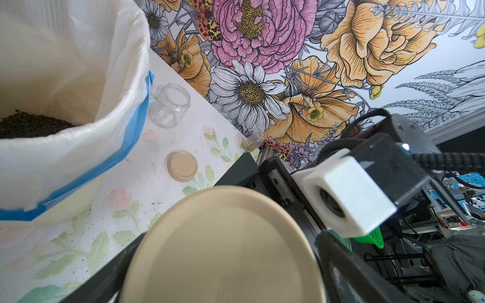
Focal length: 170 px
Query: The jar @ <170, 105> to the tan disc lid @ <182, 166>, how far?
Result: About 157 mm.
Query: I'm wondering whether the tan disc lid @ <182, 166> is less wide than 38 mm.
Result: No.
Query: The jar @ <170, 105> is how far from the camera?
Result: About 450 mm.
